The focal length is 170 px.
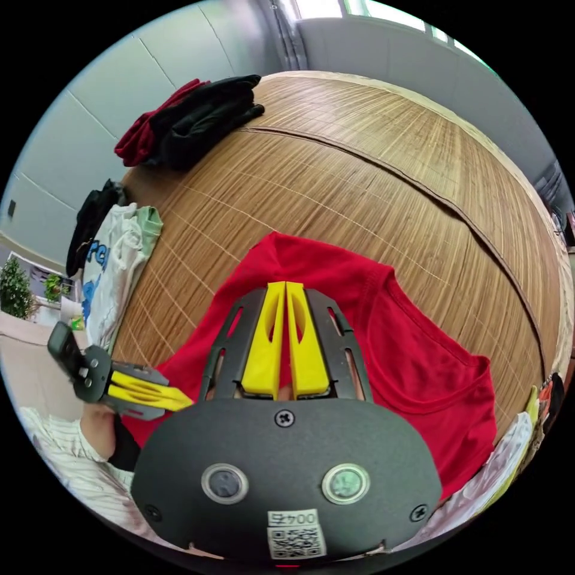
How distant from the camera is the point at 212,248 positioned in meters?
0.222

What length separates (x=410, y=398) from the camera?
128mm

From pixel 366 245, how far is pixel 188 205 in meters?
0.309

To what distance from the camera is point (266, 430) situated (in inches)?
1.60

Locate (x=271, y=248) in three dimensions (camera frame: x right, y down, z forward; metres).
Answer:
(-0.021, -0.050, 0.190)

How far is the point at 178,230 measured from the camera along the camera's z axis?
249mm

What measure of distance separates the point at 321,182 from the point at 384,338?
22.0cm

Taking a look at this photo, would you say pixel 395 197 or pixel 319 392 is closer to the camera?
pixel 319 392

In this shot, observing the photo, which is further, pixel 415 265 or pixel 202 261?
pixel 202 261

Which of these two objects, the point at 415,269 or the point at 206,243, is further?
the point at 206,243

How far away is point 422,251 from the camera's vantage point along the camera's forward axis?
16.6 cm

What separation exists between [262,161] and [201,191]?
12.7cm

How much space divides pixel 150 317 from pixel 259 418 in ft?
0.950

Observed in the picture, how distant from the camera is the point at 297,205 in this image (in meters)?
0.209

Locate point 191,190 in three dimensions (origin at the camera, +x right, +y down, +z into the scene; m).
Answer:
(-0.198, -0.204, 0.267)

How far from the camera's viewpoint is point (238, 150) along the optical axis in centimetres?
26.6

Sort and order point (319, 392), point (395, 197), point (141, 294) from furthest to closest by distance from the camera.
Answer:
point (141, 294) > point (395, 197) > point (319, 392)

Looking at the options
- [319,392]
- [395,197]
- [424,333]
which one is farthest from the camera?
[395,197]

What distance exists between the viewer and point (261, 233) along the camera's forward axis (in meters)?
0.210

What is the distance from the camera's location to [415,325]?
148 millimetres

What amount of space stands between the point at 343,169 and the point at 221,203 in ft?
0.655

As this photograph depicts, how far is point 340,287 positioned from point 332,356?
0.354 ft

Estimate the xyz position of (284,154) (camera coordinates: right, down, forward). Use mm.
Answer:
(-8, -242, 237)
